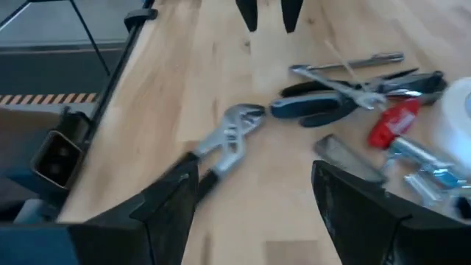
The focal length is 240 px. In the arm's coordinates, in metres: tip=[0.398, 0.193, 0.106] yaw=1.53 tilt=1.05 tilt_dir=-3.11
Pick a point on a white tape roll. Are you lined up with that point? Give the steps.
White tape roll: pixel (450, 129)
Spot straight below the gripper: (263, 237)
Gap right in the image ~ 0.166 m
Gap up in the image ~ 0.076 m
Image right, in the arm's axes = (cos(yaw), sin(yaw)) = (cos(1.53), sin(1.53)) = (0.041, 0.999)
Image up, in the arm's axes = (-sin(yaw), cos(yaw)) = (-0.999, 0.041)
Move = gap right * image right + gap up * image up = 0.166 * (0.041, 0.999) + 0.076 * (-0.999, 0.041) = (-0.069, 0.169) m
Goal = tip + move = (0.398, 0.193) + (-0.069, 0.169) = (0.329, 0.362) m
Length of the move = sqrt((-0.069)**2 + 0.169**2) = 0.183 m
Lined up (within 0.02 m)? 0.183 >= 0.02, so no
